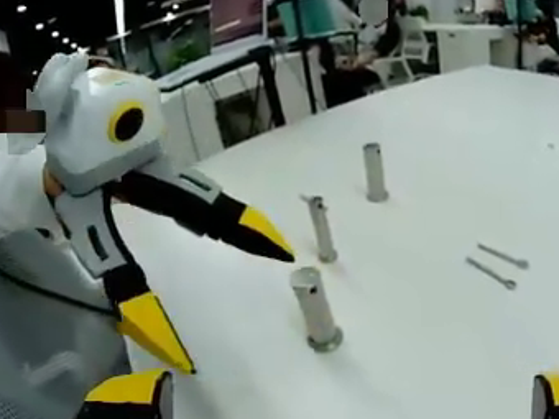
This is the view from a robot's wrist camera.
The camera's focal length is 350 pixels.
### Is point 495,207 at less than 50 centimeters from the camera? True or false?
true

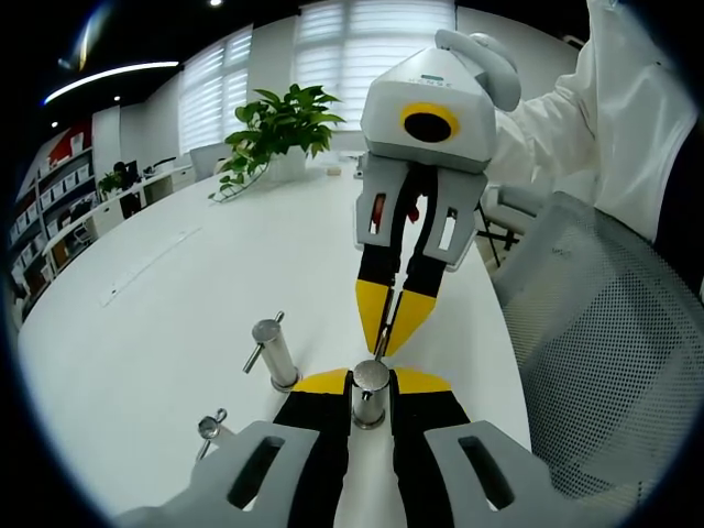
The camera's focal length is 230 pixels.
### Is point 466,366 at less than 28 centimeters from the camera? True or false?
true

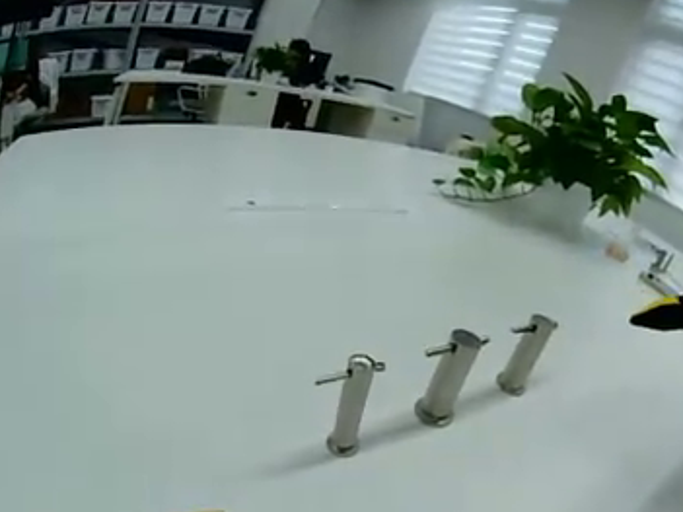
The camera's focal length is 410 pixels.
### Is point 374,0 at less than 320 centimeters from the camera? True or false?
false

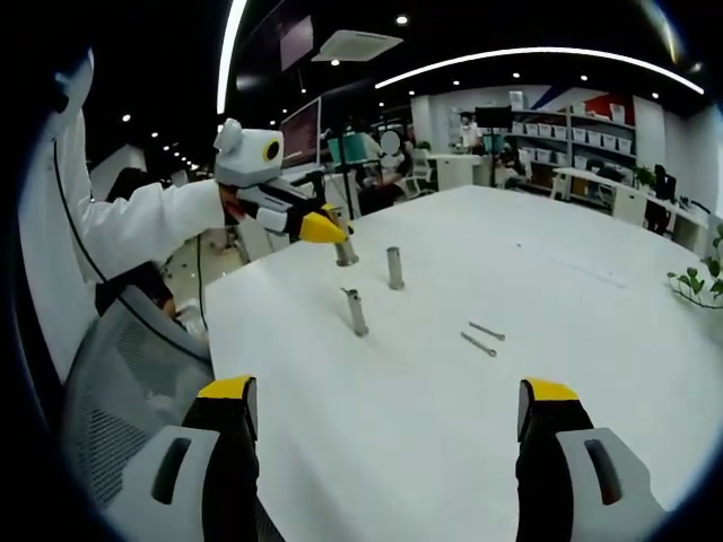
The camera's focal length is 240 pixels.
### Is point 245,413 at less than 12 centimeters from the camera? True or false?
true

